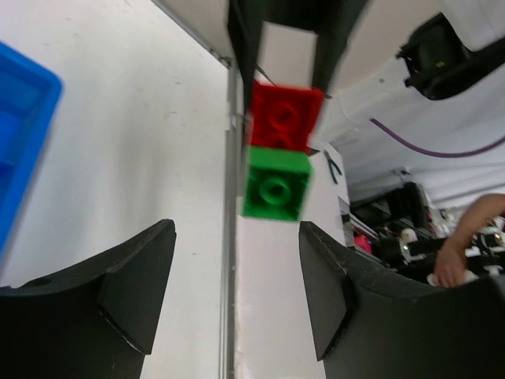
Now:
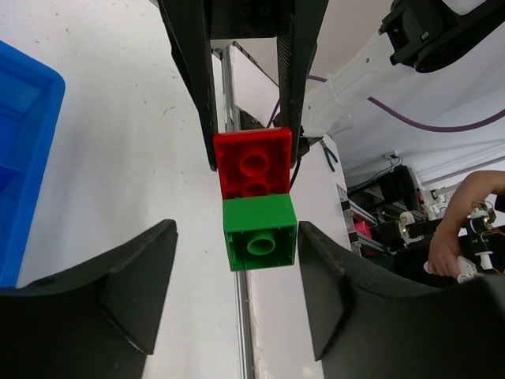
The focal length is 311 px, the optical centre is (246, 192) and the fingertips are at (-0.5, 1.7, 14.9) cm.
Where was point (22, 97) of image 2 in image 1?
[22, 96]
